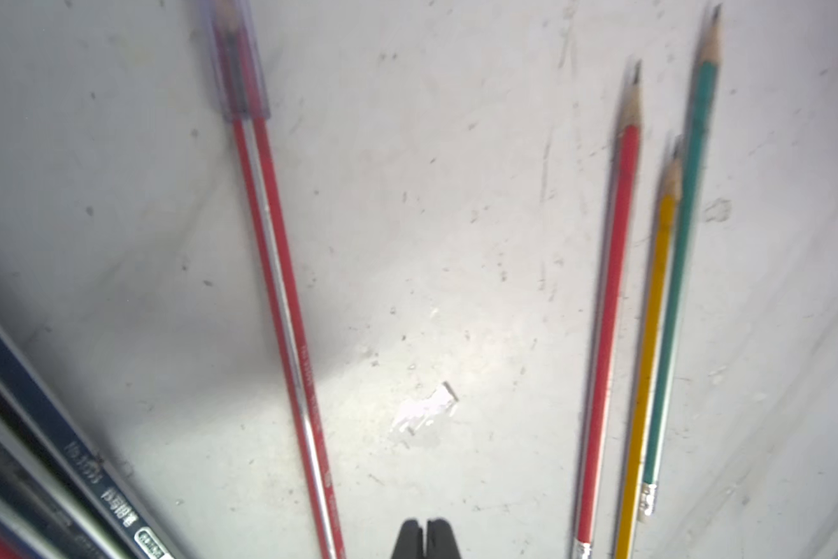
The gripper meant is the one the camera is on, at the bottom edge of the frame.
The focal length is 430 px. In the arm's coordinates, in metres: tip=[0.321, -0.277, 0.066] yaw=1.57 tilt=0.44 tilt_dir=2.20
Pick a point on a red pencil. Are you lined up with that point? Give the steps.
Red pencil: at (629, 120)
Where the gripper would land: (380, 440)
Offset right in the picture ≈ 0.085 m
Offset up in the picture ≈ 0.094 m
Picture right, in the arm's axes = (cos(yaw), sin(yaw)) = (cos(1.57), sin(1.57)) = (0.001, 1.000)
Picture up, in the arm's axes = (-sin(yaw), cos(yaw)) = (-1.000, 0.001)
Move = offset right × picture right + offset up × picture up = 0.085 × (0.001, 1.000) + 0.094 × (-1.000, 0.001) = (-0.094, 0.085) m
Target = tip + move = (0.321, -0.277) + (-0.094, 0.085) = (0.227, -0.192) m
Distance to move = √((-0.094)² + 0.085²) = 0.127 m
Lined up (within 0.02 m)? 0.127 ≥ 0.02, so no
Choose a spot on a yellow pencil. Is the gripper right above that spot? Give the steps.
Yellow pencil: at (672, 178)
Where the gripper would land: (380, 440)
Offset right in the picture ≈ 0.107 m
Offset up in the picture ≈ 0.077 m
Picture right, in the arm's axes = (cos(yaw), sin(yaw)) = (cos(1.57), sin(1.57)) = (0.001, 1.000)
Picture up, in the arm's axes = (-sin(yaw), cos(yaw)) = (-1.000, 0.001)
Move = offset right × picture right + offset up × picture up = 0.107 × (0.001, 1.000) + 0.077 × (-1.000, 0.001) = (-0.077, 0.107) m
Target = tip + move = (0.321, -0.277) + (-0.077, 0.107) = (0.244, -0.170) m
Distance to move = √((-0.077)² + 0.107²) = 0.132 m
Lined up (within 0.02 m)? 0.132 ≥ 0.02, so no
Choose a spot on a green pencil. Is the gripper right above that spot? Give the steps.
Green pencil: at (710, 48)
Where the gripper would land: (380, 440)
Offset right in the picture ≈ 0.117 m
Offset up in the picture ≈ 0.118 m
Picture right, in the arm's axes = (cos(yaw), sin(yaw)) = (cos(1.57), sin(1.57)) = (0.001, 1.000)
Picture up, in the arm's axes = (-sin(yaw), cos(yaw)) = (-1.000, 0.001)
Move = offset right × picture right + offset up × picture up = 0.117 × (0.001, 1.000) + 0.118 × (-1.000, 0.001) = (-0.118, 0.117) m
Target = tip + move = (0.321, -0.277) + (-0.118, 0.117) = (0.203, -0.160) m
Distance to move = √((-0.118)² + 0.117²) = 0.166 m
Lined up (within 0.02 m)? 0.166 ≥ 0.02, so no
